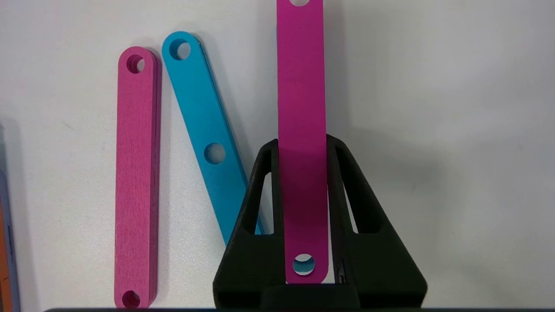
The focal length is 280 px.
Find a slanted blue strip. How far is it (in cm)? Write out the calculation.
Location: (203, 125)
Edge pixels: (191, 142), (230, 129)
Apparent span = √((230 - 191)² + (142 - 129)²) = 41 px
Real span ≈ 1.9 cm
Distance = focal length × real span / apparent span = 280 × 1.9 / 41 = 13.0 cm
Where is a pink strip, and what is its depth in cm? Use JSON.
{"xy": [135, 173], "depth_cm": 13.4}
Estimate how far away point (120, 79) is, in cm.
13.3
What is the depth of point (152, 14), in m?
0.138
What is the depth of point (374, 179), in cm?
12.9
